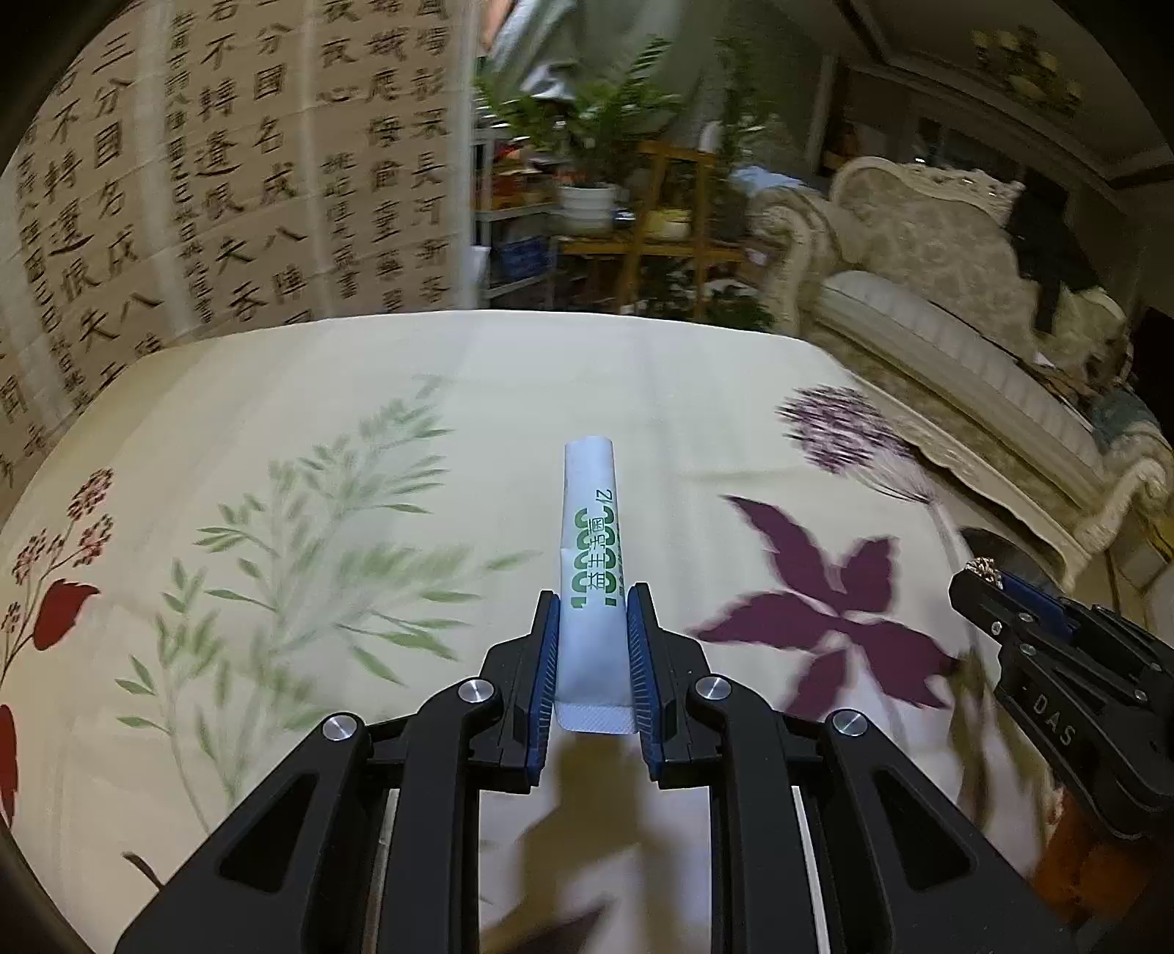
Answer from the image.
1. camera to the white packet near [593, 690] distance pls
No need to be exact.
0.10 meters
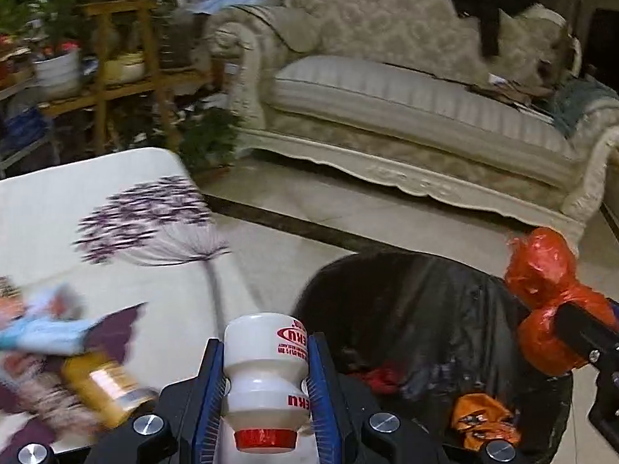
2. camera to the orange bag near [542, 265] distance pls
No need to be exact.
0.17 meters
